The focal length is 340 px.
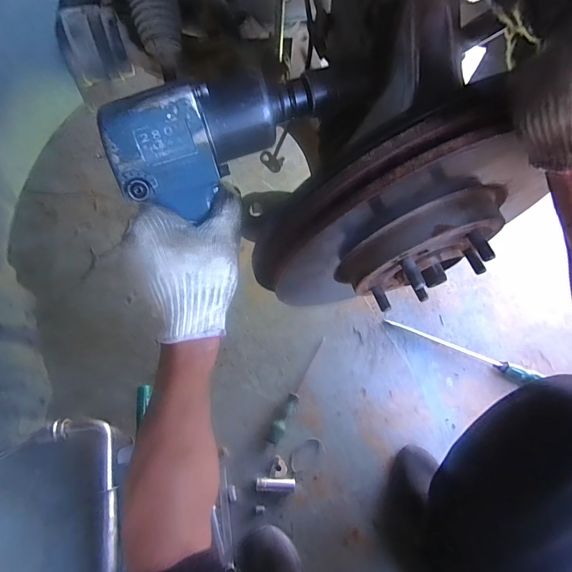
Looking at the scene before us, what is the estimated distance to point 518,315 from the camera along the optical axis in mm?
812

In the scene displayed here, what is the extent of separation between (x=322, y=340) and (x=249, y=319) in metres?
0.18

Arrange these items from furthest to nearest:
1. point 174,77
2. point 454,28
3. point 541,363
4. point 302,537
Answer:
point 541,363, point 302,537, point 174,77, point 454,28

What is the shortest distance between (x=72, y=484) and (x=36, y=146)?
0.66 m

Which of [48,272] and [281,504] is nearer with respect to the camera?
[281,504]

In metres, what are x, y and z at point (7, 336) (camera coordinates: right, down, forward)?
(-0.265, 0.048, 0.326)

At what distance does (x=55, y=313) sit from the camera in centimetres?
77.7

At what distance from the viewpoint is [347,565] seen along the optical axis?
654 mm

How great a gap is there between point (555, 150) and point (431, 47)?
4.49 inches

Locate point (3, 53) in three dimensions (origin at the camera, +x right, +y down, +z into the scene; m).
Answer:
(-0.289, -0.238, 0.352)

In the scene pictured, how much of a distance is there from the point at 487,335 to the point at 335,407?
1.328 feet

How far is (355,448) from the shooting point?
2.390ft

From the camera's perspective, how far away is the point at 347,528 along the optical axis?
680 millimetres

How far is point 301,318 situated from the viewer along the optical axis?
812 mm

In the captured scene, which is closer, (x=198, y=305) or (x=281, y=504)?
(x=198, y=305)

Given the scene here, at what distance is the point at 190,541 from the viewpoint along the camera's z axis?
1.029ft

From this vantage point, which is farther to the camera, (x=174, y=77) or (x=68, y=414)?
(x=68, y=414)

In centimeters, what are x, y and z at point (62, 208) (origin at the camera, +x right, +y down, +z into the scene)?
(-57.6, -19.9, 88.7)

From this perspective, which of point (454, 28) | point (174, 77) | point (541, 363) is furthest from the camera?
point (541, 363)

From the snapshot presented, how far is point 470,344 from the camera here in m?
0.81

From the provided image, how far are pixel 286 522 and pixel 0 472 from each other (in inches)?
24.04

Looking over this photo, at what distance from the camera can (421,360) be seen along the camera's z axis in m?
0.79

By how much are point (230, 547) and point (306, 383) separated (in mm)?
344
